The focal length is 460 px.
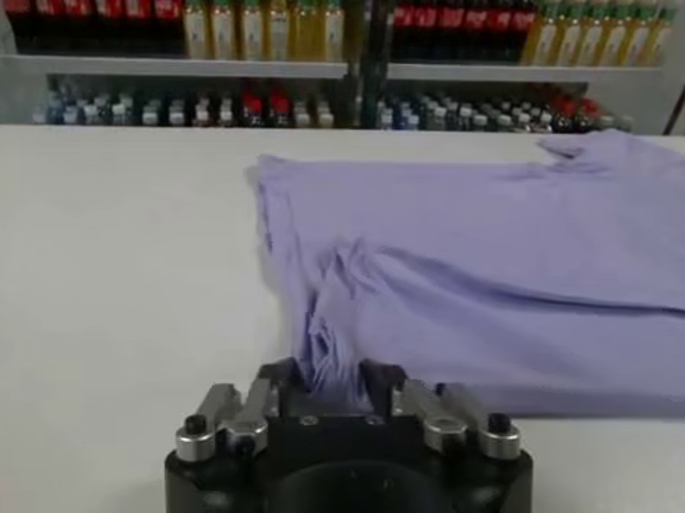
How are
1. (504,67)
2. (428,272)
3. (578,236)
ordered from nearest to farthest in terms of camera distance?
(428,272) → (578,236) → (504,67)

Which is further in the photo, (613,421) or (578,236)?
(578,236)

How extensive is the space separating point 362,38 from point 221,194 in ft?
3.062

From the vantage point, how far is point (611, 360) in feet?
0.898

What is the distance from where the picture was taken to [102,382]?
0.224 meters

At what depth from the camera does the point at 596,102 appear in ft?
5.421

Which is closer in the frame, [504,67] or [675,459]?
[675,459]

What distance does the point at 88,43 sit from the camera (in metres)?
1.141

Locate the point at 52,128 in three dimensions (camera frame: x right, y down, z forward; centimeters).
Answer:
(-33.4, -14.7, 50.2)

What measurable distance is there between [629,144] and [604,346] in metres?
0.433

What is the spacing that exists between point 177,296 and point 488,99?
1.594 meters

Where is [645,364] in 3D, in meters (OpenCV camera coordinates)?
(0.171, 0.061, 0.273)

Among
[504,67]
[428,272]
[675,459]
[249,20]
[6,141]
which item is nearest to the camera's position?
[675,459]

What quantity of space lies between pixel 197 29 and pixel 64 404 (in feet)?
3.899

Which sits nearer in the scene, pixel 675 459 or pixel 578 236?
pixel 675 459

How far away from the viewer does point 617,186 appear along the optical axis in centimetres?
49.6

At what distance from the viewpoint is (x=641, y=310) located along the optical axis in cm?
31.5

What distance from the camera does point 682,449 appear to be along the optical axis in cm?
23.2

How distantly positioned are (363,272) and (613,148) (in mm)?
446

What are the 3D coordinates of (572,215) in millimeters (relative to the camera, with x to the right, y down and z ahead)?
(207, -37, 433)

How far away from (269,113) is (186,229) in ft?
3.520

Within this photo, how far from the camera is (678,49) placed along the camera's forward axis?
1443 mm

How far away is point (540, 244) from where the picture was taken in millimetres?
382
